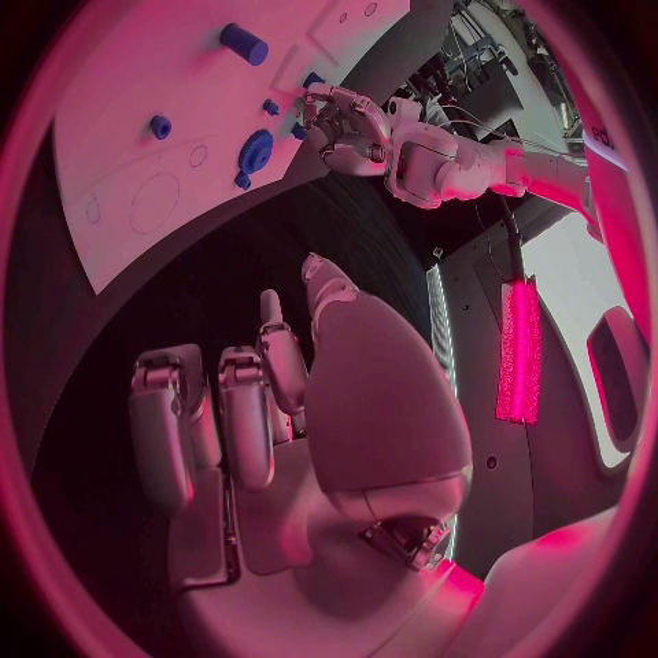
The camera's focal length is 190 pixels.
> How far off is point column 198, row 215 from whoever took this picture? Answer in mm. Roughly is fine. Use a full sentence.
Relative to the camera, point column 198, row 215 sits at a depth of 215 mm.
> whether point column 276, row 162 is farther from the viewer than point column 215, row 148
Yes.
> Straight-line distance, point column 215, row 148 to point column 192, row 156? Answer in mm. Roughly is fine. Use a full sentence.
As the crow flies, point column 215, row 148 to point column 192, row 156 is 33 mm.
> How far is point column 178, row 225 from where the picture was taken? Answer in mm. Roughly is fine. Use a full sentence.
In camera coordinates, point column 178, row 225 has a depth of 190 mm.
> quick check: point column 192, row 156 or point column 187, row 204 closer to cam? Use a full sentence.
In this photo, of point column 192, row 156 and point column 187, row 204, the one closer to the camera is point column 192, row 156.
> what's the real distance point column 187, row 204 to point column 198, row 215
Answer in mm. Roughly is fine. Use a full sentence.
The distance separating point column 187, row 204 and point column 198, row 215 is roughly 36 mm.
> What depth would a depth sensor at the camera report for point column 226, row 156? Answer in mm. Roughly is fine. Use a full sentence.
The distance between the lens and point column 226, row 156 is 182 mm.
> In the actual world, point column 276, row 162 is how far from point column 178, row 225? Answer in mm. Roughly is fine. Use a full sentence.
The vector from point column 276, row 162 to point column 178, row 225 has a length of 210 mm.
